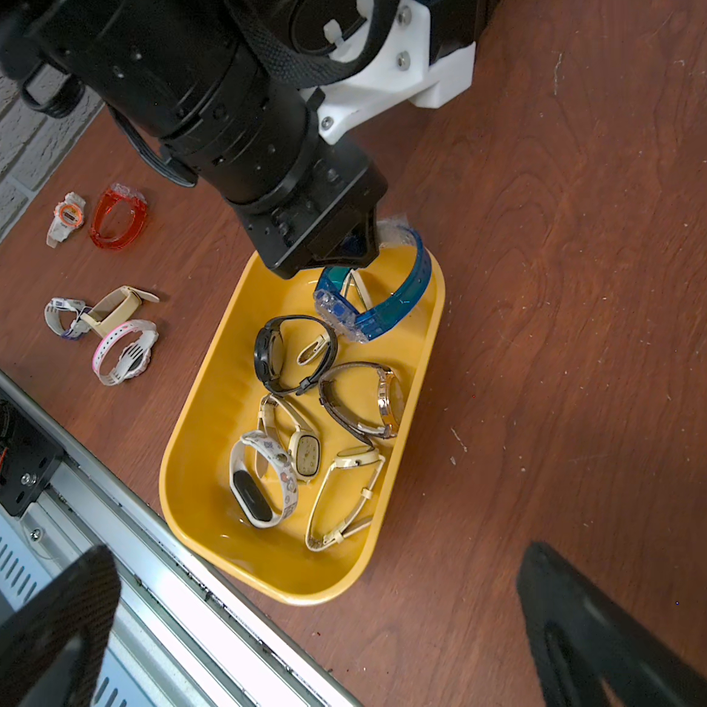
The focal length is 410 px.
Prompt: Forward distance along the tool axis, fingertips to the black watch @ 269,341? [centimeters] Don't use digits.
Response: Twenty-three centimetres.

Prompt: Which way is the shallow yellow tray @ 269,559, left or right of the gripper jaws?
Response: Left.

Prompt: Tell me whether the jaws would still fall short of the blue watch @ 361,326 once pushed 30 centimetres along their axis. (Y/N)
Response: N.

